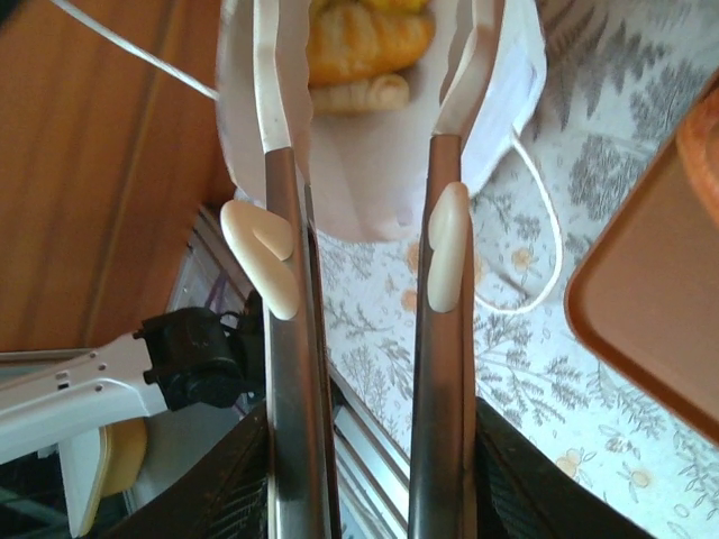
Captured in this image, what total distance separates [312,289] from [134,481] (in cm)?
87.0

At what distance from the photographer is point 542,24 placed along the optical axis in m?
0.31

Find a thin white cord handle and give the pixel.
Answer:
(558, 241)

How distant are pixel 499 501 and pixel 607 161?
27.0 cm

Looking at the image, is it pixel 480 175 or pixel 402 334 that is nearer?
pixel 480 175

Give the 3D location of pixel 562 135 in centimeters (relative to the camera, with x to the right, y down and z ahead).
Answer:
(13.8, -9.5, 29.9)

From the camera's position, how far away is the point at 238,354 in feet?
1.39

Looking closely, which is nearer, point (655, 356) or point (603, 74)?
point (655, 356)

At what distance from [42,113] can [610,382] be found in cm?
62.1

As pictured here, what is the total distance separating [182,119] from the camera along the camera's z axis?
59.4cm

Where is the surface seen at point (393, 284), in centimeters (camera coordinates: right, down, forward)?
(2.9, 1.0, 39.8)

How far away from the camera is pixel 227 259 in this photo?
2.014 feet

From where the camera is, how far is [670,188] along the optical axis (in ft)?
0.81

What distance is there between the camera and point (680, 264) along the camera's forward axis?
0.24 metres

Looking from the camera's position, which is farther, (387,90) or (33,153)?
(33,153)

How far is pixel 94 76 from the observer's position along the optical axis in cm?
50.8

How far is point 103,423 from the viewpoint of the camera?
14.73 inches

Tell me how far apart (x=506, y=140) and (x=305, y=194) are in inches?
10.17
